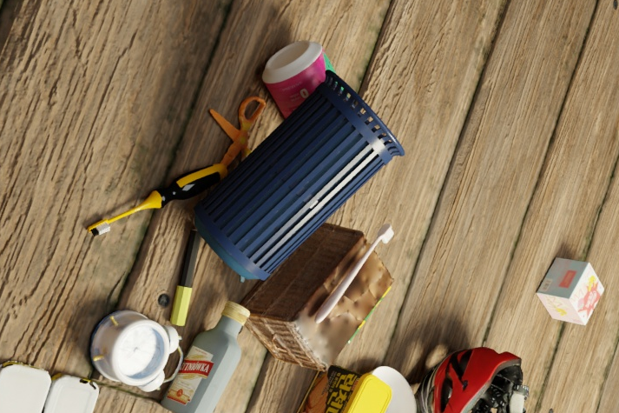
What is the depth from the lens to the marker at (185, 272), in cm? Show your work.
Opposite edges: (197, 231), (175, 326)
True span across the line of sight ≈ 12.5 cm
Span in the image = sqrt((197 - 175)^2 + (326 - 231)^2) = 98 px
Focal length ≈ 800 px
Distance = focal length * true span / span in the image = 800 * 12.5 / 98 = 102.0 cm
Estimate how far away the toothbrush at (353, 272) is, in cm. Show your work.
Opposite edges: (391, 226), (316, 323)
True span across the line of sight ≈ 16.4 cm
Span in the image = sqrt((391 - 316)^2 + (323 - 226)^2) = 123 px
Distance = focal length * true span / span in the image = 800 * 16.4 / 123 = 106.7 cm
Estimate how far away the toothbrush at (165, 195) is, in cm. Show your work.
Opposite edges: (86, 228), (227, 169)
True span across the line of sight ≈ 18.7 cm
Span in the image = sqrt((227 - 86)^2 + (228 - 169)^2) = 153 px
Distance = focal length * true span / span in the image = 800 * 18.7 / 153 = 97.8 cm
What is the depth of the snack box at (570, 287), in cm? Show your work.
Opposite edges: (586, 261), (555, 319)
True span across the line of sight ≈ 13.1 cm
Span in the image = sqrt((586 - 555)^2 + (319 - 261)^2) = 66 px
Distance = focal length * true span / span in the image = 800 * 13.1 / 66 = 158.8 cm
